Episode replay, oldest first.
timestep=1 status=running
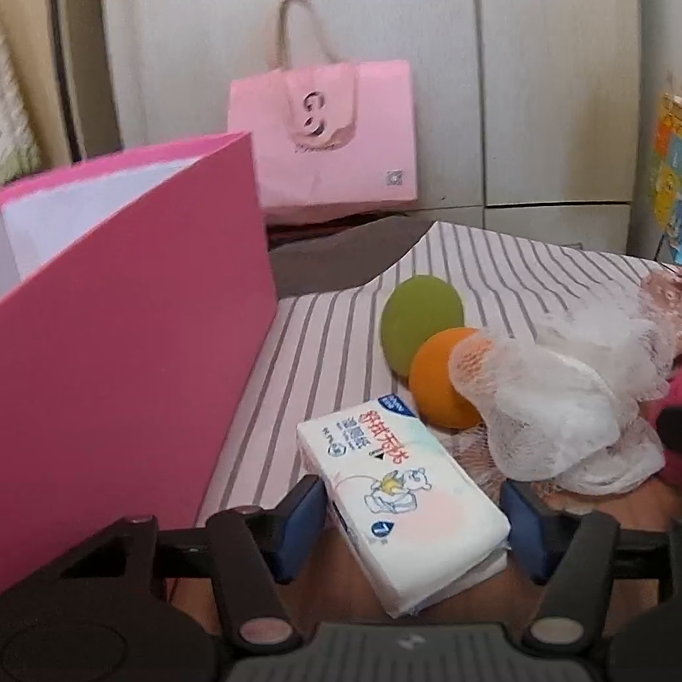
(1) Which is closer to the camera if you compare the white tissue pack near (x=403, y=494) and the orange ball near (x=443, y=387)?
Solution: The closer one is the white tissue pack.
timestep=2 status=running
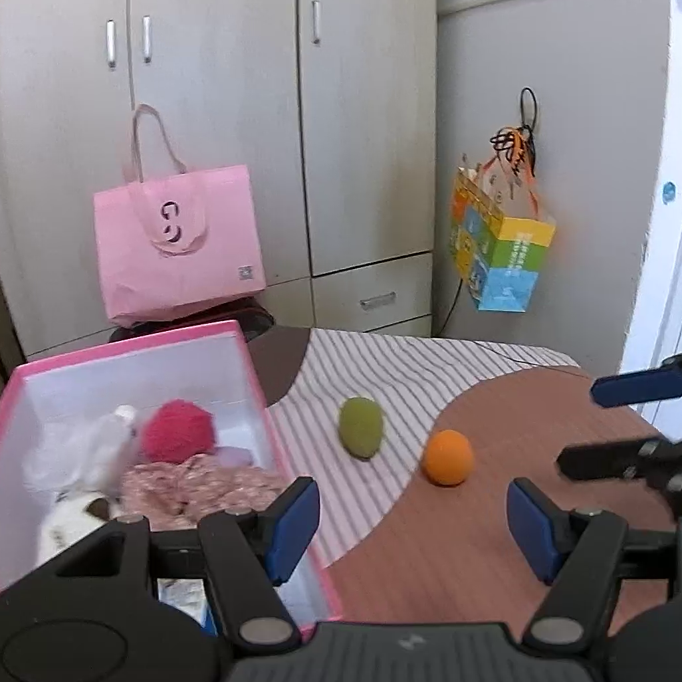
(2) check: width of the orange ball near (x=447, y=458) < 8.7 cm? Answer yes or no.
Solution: Yes.
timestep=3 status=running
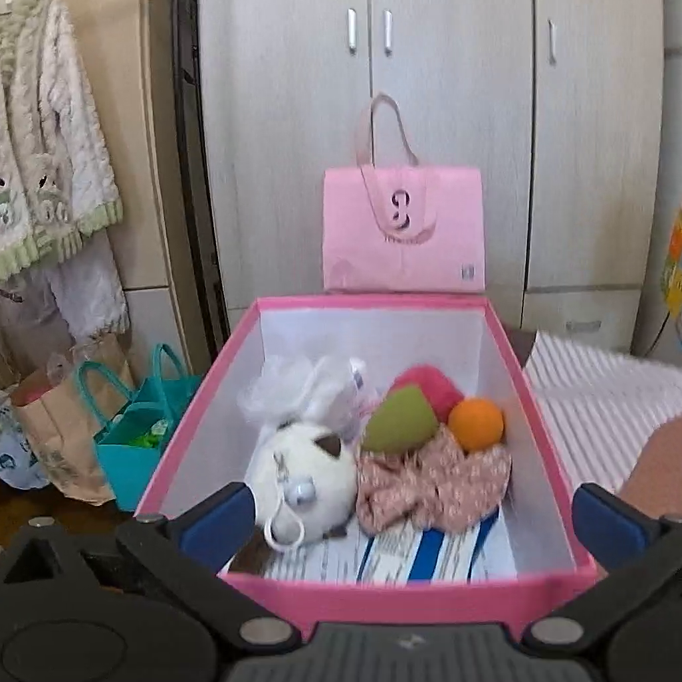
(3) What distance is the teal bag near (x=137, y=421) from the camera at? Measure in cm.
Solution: It's roughly 98.8 cm from the lens.
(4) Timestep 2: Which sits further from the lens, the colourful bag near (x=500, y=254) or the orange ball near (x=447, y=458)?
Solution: The farther one is the colourful bag.
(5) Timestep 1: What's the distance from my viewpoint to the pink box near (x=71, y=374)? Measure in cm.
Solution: Roughly 9.8 cm.
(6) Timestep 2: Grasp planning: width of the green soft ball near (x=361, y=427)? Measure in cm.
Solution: Best guess: 3.9 cm.
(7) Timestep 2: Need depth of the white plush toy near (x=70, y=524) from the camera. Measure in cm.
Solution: Roughly 24.6 cm from the viewpoint.
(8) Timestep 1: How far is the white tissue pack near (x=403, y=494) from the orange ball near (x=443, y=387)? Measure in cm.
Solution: Best guess: 4.8 cm.
